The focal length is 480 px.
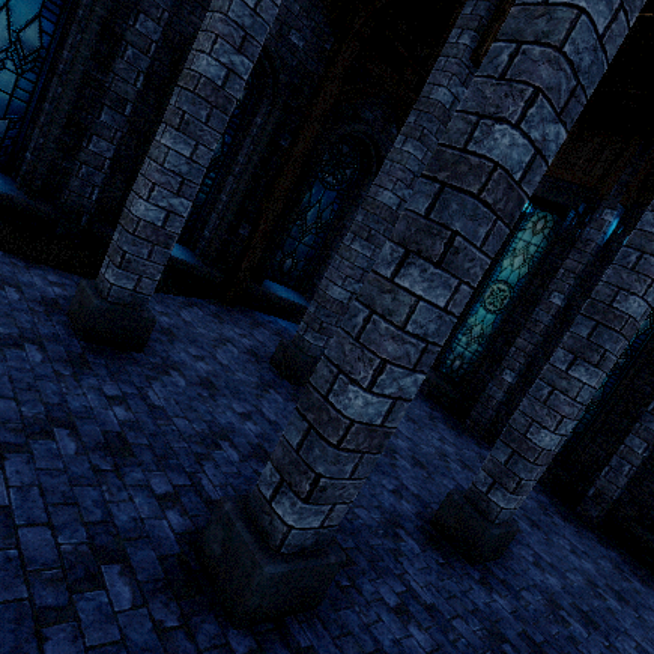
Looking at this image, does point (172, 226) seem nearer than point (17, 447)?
No

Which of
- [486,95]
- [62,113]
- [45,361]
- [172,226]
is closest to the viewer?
[486,95]

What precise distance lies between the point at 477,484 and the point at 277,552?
120 inches

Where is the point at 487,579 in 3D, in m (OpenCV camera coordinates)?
(1.77, 2.77, 4.86)

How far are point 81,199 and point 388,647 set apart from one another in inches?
326

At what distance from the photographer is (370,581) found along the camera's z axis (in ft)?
13.1

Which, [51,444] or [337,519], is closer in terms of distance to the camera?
[337,519]

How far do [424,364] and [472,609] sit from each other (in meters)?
2.88

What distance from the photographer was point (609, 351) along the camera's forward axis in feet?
15.3

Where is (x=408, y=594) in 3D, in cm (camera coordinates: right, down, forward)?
(73, 239, 402)

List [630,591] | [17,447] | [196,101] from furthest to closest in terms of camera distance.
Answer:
[630,591]
[196,101]
[17,447]

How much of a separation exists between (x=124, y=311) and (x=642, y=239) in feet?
18.8

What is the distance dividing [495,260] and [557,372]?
24.1 ft

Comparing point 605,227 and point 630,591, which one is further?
point 605,227

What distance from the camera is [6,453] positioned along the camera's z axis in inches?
142

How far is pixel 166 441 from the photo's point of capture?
466 centimetres

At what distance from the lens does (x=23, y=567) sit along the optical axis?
2.80 m

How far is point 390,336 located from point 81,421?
304cm

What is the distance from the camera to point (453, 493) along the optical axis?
532 cm

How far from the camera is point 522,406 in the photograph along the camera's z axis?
5082 millimetres

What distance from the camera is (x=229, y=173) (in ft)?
33.5

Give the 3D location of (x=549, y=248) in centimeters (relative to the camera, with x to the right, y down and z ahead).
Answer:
(503, -173, 1046)

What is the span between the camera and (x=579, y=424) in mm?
9293
